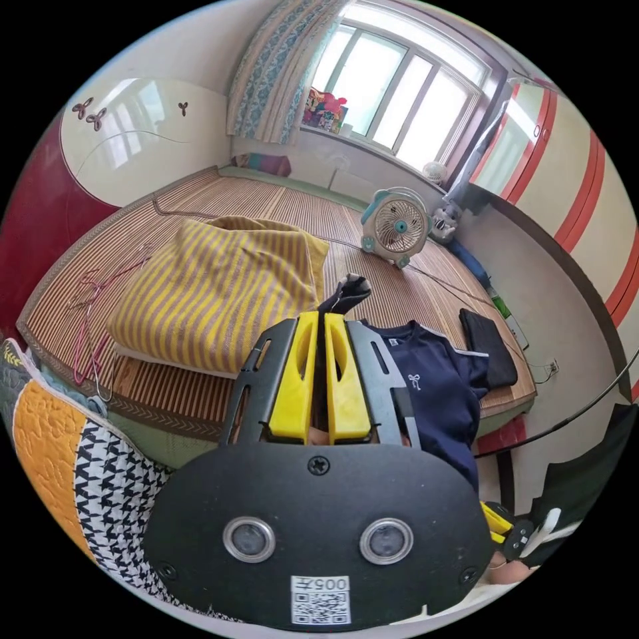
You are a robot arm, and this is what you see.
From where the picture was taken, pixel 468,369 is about 46 cm away.
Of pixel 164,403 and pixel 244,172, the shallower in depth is pixel 164,403.
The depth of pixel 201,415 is 23 cm.
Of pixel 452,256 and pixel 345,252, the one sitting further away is pixel 452,256.
